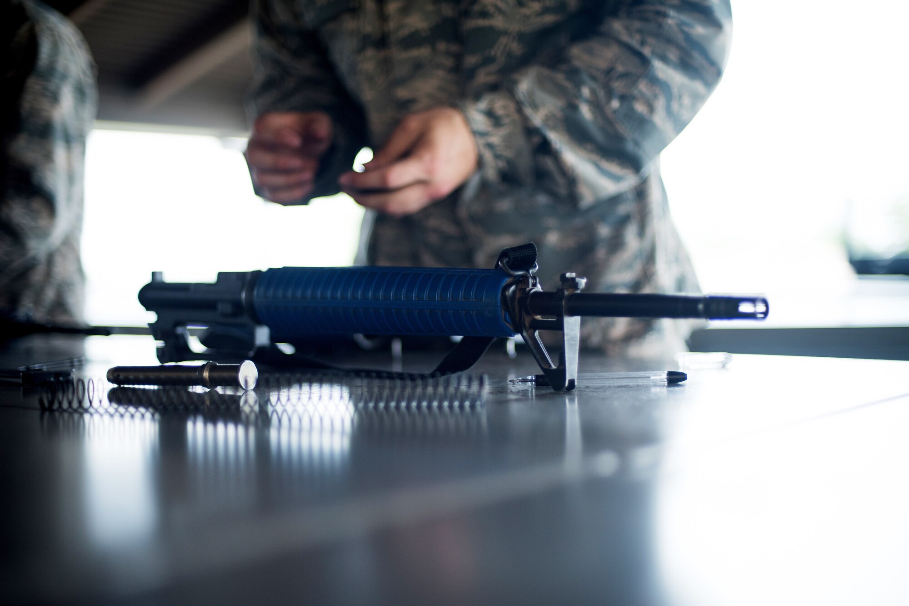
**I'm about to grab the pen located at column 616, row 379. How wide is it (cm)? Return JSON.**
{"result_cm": 0.9}

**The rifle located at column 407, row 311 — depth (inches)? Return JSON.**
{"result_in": 32.6}

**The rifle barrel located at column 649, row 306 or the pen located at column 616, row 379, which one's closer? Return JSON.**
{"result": "rifle barrel"}

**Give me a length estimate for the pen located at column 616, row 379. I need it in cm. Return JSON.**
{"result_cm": 15.0}

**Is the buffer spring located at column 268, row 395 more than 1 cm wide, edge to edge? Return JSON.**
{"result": true}

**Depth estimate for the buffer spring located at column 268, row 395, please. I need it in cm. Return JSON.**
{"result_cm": 73.1}

